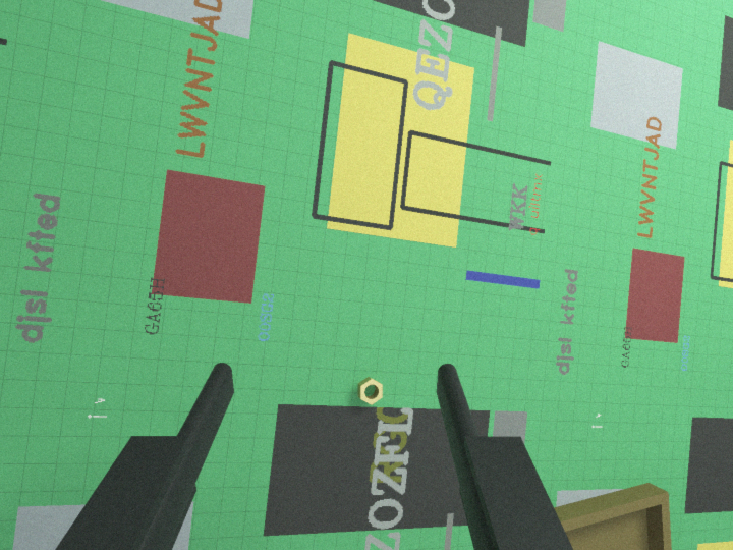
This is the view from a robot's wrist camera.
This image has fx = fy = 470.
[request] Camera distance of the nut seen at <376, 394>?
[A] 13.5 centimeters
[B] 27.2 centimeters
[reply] B
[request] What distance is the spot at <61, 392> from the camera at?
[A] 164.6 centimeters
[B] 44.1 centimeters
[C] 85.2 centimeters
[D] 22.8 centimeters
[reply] D
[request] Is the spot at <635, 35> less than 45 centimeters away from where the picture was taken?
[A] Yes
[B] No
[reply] A
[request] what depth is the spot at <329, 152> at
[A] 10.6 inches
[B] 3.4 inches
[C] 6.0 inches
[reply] A
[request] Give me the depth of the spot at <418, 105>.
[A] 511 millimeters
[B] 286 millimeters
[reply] B
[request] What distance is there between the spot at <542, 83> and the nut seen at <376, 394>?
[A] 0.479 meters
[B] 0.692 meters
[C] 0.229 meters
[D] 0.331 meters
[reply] C
